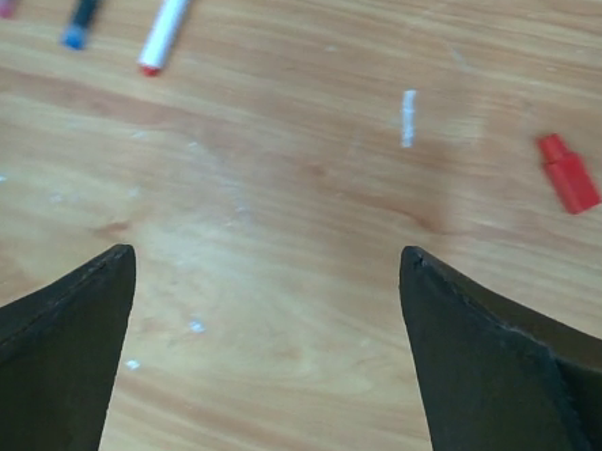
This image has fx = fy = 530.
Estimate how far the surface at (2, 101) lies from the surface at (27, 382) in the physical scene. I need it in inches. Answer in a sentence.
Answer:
My estimate is 9.4 inches.
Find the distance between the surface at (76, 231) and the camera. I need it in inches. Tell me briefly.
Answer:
About 10.8 inches.
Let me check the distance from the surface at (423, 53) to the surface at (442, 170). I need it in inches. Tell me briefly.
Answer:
Straight line: 2.1 inches.
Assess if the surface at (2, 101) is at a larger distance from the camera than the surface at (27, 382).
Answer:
Yep
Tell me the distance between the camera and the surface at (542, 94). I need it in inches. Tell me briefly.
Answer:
Around 9.1 inches.
